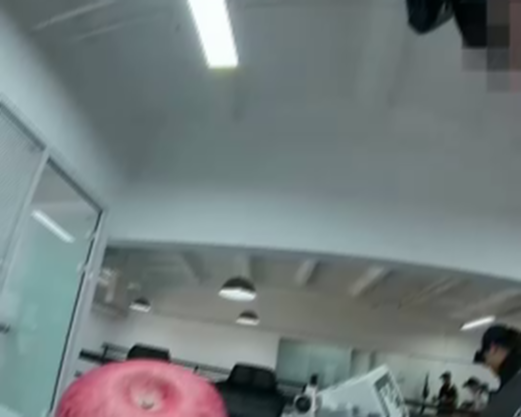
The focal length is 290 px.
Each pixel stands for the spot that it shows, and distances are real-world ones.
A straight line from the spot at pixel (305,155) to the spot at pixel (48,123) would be 2.29 metres long.
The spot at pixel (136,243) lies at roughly 2.60 metres from the camera.
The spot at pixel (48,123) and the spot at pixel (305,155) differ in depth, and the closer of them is the spot at pixel (48,123).
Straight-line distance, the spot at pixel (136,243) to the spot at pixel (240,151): 1.40 metres.
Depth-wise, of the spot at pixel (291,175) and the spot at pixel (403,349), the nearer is the spot at pixel (291,175).
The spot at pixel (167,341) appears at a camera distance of 5.73 metres.
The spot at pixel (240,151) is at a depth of 3.08 metres.
